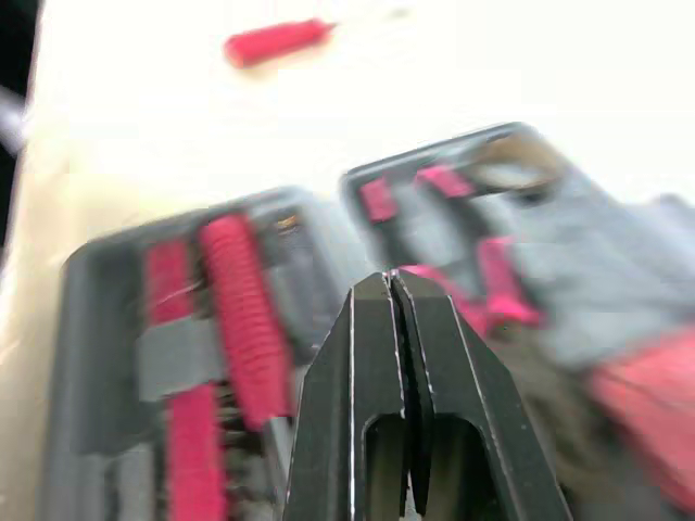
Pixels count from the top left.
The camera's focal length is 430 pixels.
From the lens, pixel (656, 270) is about 18cm away.
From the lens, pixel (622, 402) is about 14cm away.
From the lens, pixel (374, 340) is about 7cm away.
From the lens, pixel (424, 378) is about 6cm away.
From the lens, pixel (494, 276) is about 17cm away.
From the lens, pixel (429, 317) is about 7cm away.
